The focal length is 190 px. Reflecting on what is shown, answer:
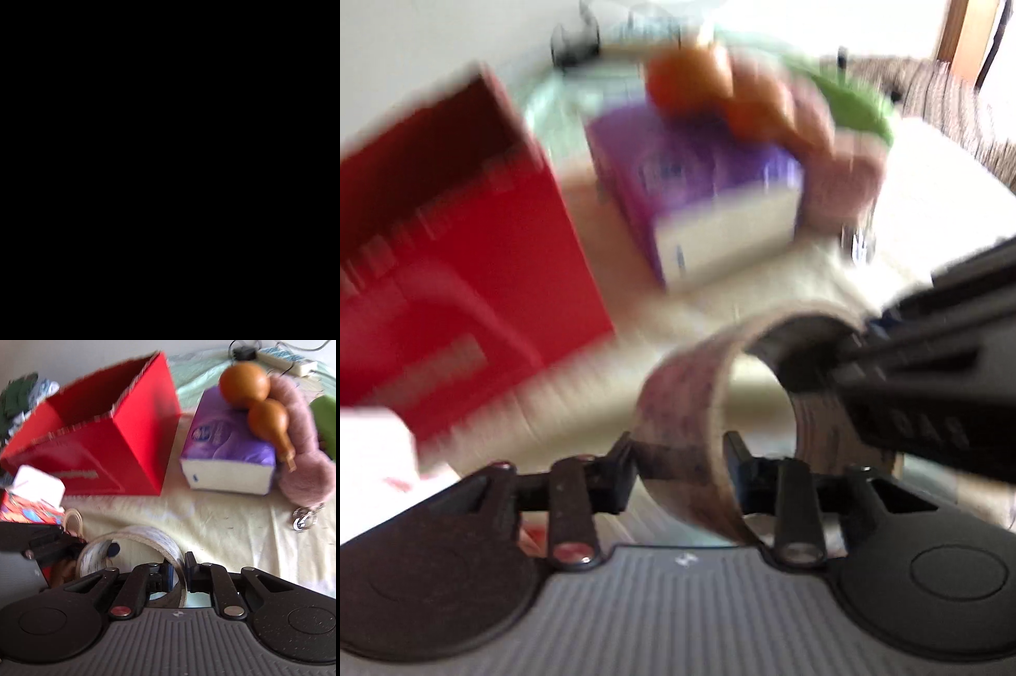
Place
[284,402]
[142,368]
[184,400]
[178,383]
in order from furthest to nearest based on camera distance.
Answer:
[178,383] > [184,400] > [142,368] > [284,402]

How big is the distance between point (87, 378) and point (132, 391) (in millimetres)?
198

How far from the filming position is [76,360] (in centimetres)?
52.7

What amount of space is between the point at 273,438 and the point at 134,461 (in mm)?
135

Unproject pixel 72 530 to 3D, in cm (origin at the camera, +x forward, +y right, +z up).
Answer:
(25.1, -13.7, -3.2)

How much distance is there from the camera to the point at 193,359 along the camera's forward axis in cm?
45.2

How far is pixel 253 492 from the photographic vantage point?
0.202 m

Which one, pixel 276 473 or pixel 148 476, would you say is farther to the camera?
pixel 148 476

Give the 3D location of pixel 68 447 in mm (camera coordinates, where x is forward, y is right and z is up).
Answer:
(184, -109, 65)

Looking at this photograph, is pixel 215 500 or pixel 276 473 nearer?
pixel 276 473

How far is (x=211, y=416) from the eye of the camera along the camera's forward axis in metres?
0.201

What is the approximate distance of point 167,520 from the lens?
229 mm

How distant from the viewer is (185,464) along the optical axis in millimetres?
196

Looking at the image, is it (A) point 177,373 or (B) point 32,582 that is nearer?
(B) point 32,582

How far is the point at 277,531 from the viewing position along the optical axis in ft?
0.600

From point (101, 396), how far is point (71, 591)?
1.173 feet

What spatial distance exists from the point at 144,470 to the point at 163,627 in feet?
0.579

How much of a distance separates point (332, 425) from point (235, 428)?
0.135 metres

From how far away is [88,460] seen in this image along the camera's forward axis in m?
0.201

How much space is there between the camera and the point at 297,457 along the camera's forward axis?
0.145 metres

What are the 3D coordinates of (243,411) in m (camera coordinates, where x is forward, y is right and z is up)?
(0.185, 0.084, 0.109)

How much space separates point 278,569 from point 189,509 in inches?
4.82

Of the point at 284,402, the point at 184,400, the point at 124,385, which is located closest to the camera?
the point at 284,402
